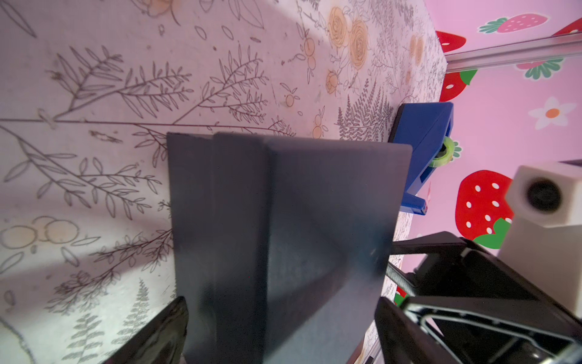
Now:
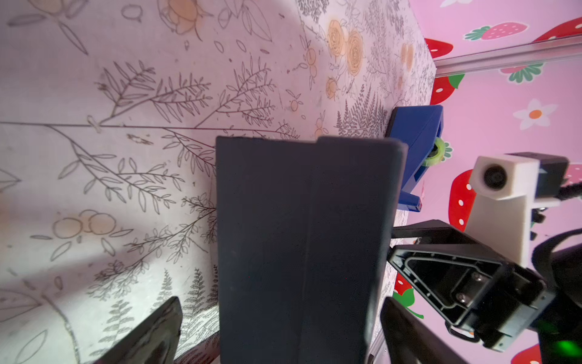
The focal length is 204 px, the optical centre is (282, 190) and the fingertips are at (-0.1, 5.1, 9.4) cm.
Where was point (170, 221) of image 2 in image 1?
[145, 227]
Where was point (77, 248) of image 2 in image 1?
[32, 259]
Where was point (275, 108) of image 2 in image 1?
[268, 103]
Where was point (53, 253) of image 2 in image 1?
[2, 265]
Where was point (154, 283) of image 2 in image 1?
[128, 294]
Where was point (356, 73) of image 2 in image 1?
[360, 66]
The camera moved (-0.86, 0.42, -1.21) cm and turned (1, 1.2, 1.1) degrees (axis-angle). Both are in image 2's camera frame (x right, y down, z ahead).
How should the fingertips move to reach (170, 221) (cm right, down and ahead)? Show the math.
In image 1: (145, 227)
Lens distortion: small
With the camera's turn undone = (145, 227) rotated by (-1, -1.2, -1.1) degrees = (139, 234)
Disparity in x = 139 − 170 = -31 px
Pixels from centre = 139 − 282 = -143 px
Depth = (focal length × move right − pixels from centre × move ahead) / disparity = (204 × (-0.86) − (-143) × (-1.21)) / (-31) = (-175.44 − 173.03) / (-31) = -348.47 / (-31) = 11.2 cm
Right of the camera = (x − centre x) × depth / focal length = (170 − 282) × 11.2 / 204 = -6.1 cm
Down from the camera = (y − centre y) × depth / focal length = (221 − 190) × 11.2 / 204 = 1.7 cm
From the fingertips = (right, down, depth) − fingertips = (-6.1, 1.7, 11.2) − (-0.1, 5.1, 9.4) = (-6.0, -3.4, 1.8) cm
Between the fingers? no
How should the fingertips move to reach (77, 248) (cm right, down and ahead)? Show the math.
In image 1: (32, 259)
Lens distortion: small
With the camera's turn undone = (32, 259) rotated by (-1, -1.2, -1.1) degrees = (21, 270)
Disparity in x = 21 − 77 = -56 px
Pixels from centre = 21 − 282 = -261 px
Depth = (focal length × move right − pixels from centre × move ahead) / disparity = (204 × (-0.86) − (-261) × (-1.21)) / (-56) = (-175.44 − 315.81) / (-56) = -491.25 / (-56) = 8.8 cm
Right of the camera ≈ -8.9 cm
Down from the camera ≈ 2.3 cm
From the fingertips = (right, down, depth) − fingertips = (-8.9, 2.3, 8.8) − (-0.1, 5.1, 9.4) = (-8.8, -2.8, -0.6) cm
Between the fingers? no
